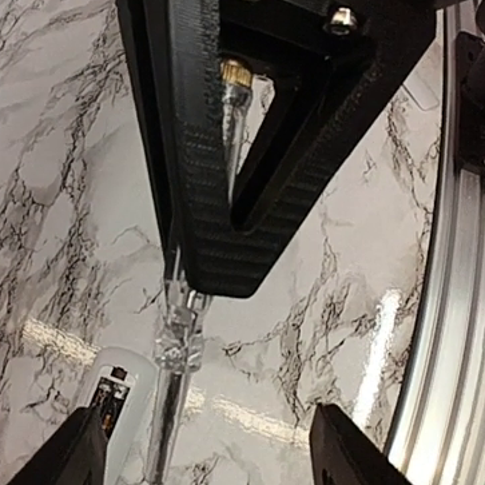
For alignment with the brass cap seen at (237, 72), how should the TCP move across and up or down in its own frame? Go 0.007 m right and 0.071 m up.
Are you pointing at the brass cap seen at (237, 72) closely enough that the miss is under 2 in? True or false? false
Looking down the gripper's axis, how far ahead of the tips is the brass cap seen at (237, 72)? I'd say 0.038 m.
